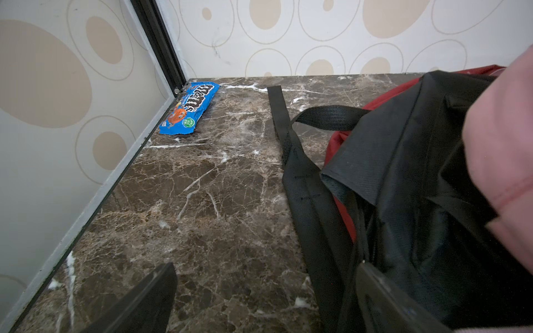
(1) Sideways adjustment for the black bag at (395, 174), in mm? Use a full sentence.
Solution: The sideways correction needed to align the end effector with the black bag at (395, 174) is 98 mm to the right.
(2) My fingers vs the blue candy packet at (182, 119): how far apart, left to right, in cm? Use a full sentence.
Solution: The lateral offset of the blue candy packet at (182, 119) from the gripper fingertips is 12.5 cm to the left.
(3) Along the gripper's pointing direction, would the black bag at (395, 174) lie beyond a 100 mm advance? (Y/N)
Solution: N.
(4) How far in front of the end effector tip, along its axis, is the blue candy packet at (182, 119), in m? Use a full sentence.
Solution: Only counting the approach direction, the blue candy packet at (182, 119) is forward of the fingertip plane by 0.219 m.
